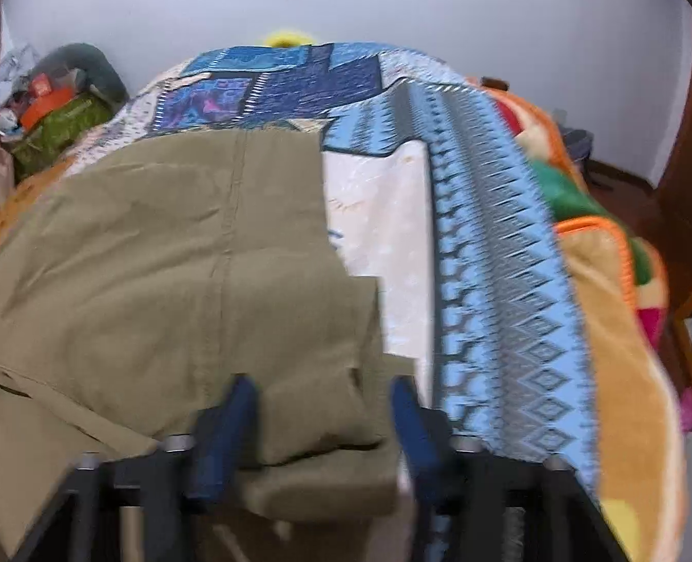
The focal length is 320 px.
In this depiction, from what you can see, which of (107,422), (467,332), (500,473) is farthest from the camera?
(467,332)

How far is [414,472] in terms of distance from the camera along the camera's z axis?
70mm

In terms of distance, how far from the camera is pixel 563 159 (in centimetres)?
20.6

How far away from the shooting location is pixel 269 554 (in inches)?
3.17

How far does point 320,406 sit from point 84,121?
174.2cm

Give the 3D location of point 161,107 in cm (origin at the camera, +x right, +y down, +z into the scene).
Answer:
(-33.1, -33.4, 45.1)

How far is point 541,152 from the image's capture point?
0.214 metres

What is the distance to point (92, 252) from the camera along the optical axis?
0.416ft

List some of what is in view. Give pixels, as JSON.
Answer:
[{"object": "bright orange-edged fleece blanket", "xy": [606, 294]}]

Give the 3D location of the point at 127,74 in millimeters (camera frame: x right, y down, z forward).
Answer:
(-1051, -1079, 1052)

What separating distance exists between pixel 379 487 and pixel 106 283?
0.145m

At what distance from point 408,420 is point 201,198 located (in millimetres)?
167

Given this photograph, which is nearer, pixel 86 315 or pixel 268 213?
pixel 86 315

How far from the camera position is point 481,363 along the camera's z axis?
0.443 feet

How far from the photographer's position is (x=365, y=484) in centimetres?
9.3

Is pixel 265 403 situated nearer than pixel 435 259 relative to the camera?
Yes

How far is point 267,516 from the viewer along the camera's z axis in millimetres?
83

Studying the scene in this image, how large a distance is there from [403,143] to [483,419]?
210mm
